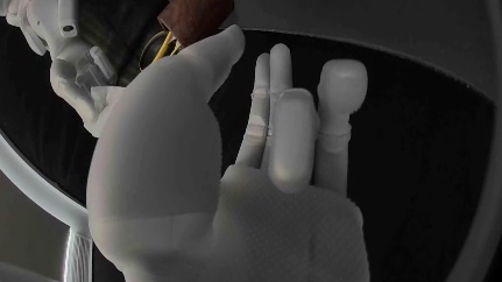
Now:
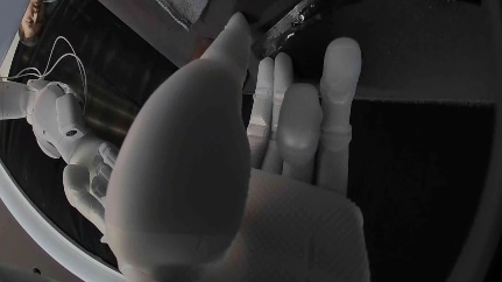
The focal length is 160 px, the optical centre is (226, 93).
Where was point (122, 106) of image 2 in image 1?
[99, 28]
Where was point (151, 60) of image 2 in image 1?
out of view
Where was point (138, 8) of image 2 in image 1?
out of view
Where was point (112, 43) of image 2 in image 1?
out of view
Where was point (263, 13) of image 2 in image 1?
out of view
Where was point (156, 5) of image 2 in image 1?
out of view
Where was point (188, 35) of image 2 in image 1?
out of view
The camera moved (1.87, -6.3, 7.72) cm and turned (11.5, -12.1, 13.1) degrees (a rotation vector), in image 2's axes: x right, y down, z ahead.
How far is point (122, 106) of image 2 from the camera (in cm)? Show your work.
Same point in image 1: (99, 28)
Lens distortion: too large to triangulate
Estimated depth ≈ 98.0 cm
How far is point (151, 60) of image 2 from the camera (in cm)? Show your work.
Same point in image 1: out of view, so can't triangulate
Estimated depth ≈ 97.1 cm
